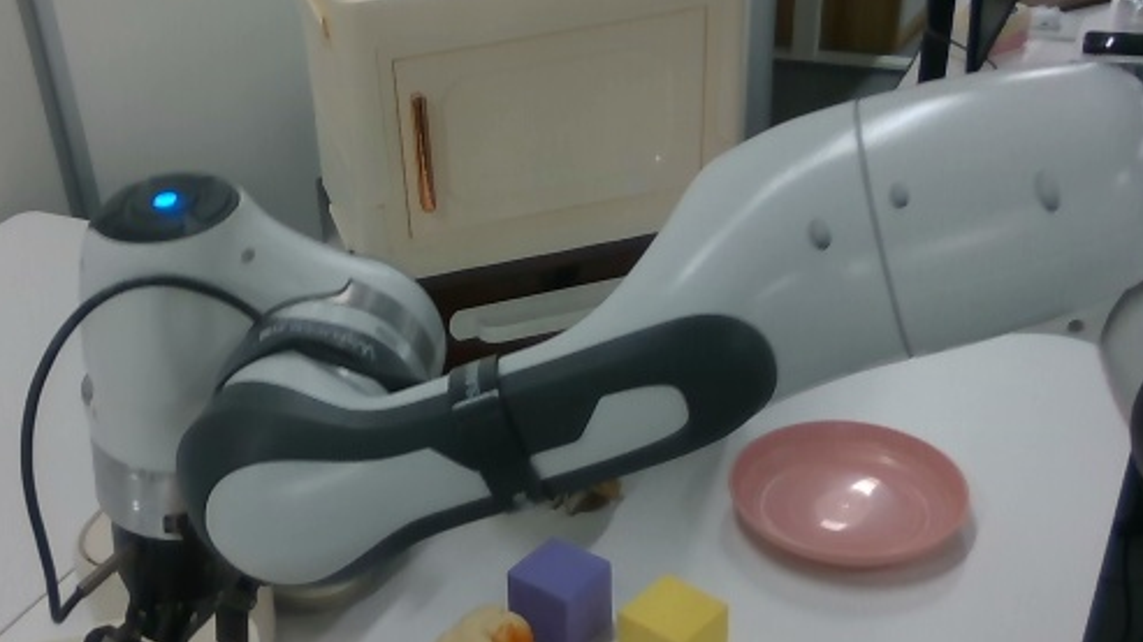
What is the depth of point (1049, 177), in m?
0.525
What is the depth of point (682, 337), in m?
0.542
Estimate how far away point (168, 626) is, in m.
0.791
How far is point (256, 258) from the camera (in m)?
0.648
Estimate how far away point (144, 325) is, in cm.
64.8
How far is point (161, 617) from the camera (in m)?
0.780
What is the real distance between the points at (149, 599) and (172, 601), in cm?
1.3
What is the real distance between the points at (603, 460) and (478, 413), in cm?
5.5
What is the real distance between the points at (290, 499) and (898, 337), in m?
0.253
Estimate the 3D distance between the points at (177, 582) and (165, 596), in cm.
1.4
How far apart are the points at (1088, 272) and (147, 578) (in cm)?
48.1
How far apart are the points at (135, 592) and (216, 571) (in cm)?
4.7
